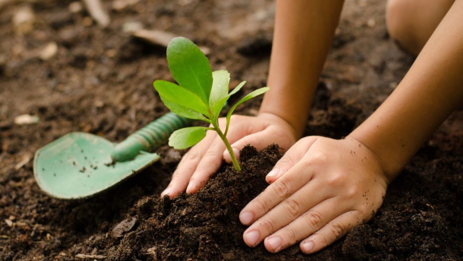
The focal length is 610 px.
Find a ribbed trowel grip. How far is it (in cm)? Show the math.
Pixel: (149, 136)
Edge pixels: (112, 157), (185, 118)
Size in pixels = √((185 - 112)² + (157 - 118)²) = 83 px
True size ≈ 8.3 cm
Distance from the camera = focal length · true size / size in pixels = 610 · 8.3 / 83 = 61.0 cm
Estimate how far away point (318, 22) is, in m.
0.595
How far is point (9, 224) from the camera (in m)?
0.593
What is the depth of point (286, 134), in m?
0.578
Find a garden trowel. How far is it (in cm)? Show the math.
Pixel: (99, 158)
Edge pixels: (36, 181), (191, 122)
Size in pixels = √((191 - 36)² + (181 - 122)²) = 166 px
True size ≈ 16.4 cm
Distance from the camera = focal length · true size / size in pixels = 610 · 16.4 / 166 = 60.3 cm
